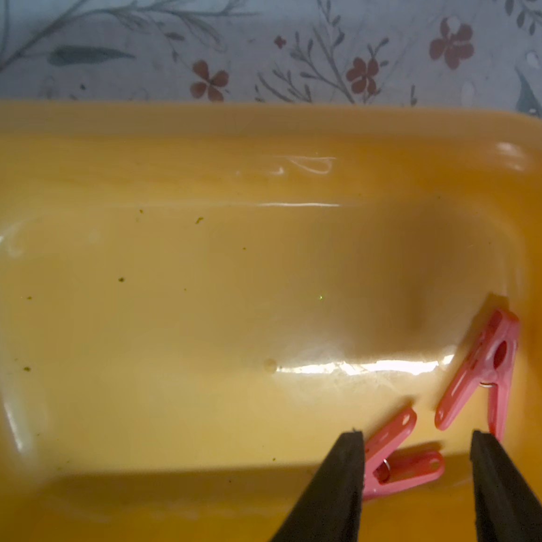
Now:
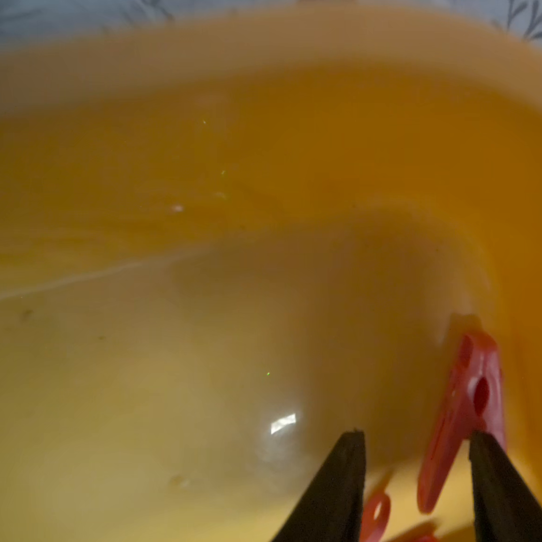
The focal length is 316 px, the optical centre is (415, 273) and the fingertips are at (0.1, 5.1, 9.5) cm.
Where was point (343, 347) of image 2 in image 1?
[405, 296]
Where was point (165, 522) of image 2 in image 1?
[254, 389]
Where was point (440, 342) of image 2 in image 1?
[477, 309]
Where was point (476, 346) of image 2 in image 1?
[504, 318]
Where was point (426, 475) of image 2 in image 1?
[444, 405]
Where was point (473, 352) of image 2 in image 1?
[501, 322]
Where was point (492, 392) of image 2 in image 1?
[507, 355]
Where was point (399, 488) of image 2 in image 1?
[424, 406]
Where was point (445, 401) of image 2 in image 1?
[471, 354]
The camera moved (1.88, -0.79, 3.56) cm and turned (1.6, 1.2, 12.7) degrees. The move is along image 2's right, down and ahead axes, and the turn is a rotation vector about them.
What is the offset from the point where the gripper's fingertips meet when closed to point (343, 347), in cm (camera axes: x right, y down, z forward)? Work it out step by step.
In image 1: (405, 296)
Lens distortion: small
With the camera's turn undone = (405, 296) rotated by (-1.6, -1.2, -12.7) degrees = (405, 307)
Parallax in x = 405 − 343 = 62 px
Pixels from centre = 405 − 415 = -10 px
Depth = (focal length × move right − pixels from centre × move ahead) / parallax = (316 × 1.88 − (-10) × 3.56) / 62 = (594.08 − (-35.6)) / 62 = 629.68 / 62 = 10.2 cm
Right of the camera ≈ -2.3 cm
Down from the camera ≈ 2.2 cm
Offset = (right, down, depth) − fingertips = (-2.3, 2.2, 10.2) − (0.1, 5.1, 9.5) = (-2.4, -2.9, 0.7) cm
Between the fingers? no
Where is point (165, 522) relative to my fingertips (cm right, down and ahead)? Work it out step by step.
In image 1: (254, 389)
Lens distortion: small
With the camera's turn undone = (254, 389) rotated by (-1.6, -1.2, -12.7) degrees = (275, 435)
Parallax in x = 275 − 165 = 110 px
Pixels from centre = 275 − 415 = -140 px
Depth = (focal length × move right − pixels from centre × move ahead) / parallax = (316 × 1.88 − (-140) × 3.56) / 110 = (594.08 − (-498.4)) / 110 = 1092.48 / 110 = 9.9 cm
Right of the camera ≈ -7.9 cm
Down from the camera ≈ 7.3 cm
Offset = (right, down, depth) − fingertips = (-7.9, 7.3, 9.9) − (0.1, 5.1, 9.5) = (-8.0, 2.2, 0.4) cm
Between the fingers? no
